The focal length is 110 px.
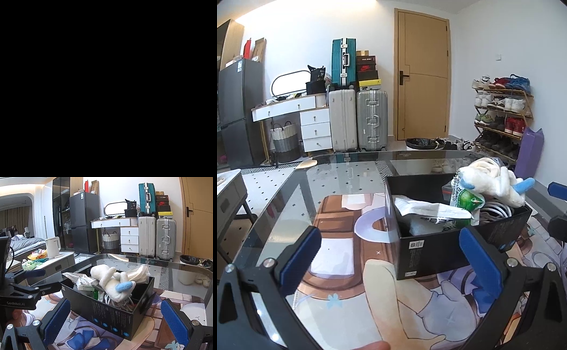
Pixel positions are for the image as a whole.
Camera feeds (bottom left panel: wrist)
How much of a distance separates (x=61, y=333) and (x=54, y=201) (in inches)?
132.17

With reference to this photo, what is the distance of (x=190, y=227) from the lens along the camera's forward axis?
5.421 feet

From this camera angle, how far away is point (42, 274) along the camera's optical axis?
249 millimetres

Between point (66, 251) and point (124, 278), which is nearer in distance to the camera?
point (124, 278)

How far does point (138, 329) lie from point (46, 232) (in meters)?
3.72

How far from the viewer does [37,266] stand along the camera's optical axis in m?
0.92

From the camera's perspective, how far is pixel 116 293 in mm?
148

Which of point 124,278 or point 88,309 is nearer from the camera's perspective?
point 124,278

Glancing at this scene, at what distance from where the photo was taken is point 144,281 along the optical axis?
0.19 metres

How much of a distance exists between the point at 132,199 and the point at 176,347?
2500 mm

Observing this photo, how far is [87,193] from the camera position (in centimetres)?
205.5

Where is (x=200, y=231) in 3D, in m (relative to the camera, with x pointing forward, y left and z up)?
(1.551, -1.883, 0.703)

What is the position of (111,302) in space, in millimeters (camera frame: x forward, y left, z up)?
(163, -8, -60)

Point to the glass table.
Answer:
[191,274]

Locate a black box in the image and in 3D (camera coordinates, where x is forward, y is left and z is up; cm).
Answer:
(110, 315), at (15.7, -0.6, -8.0)

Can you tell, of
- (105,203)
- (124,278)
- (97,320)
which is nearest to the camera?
(124,278)

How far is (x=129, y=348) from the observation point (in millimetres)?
141

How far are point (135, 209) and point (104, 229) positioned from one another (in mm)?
913

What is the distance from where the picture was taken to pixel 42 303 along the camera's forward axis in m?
0.27
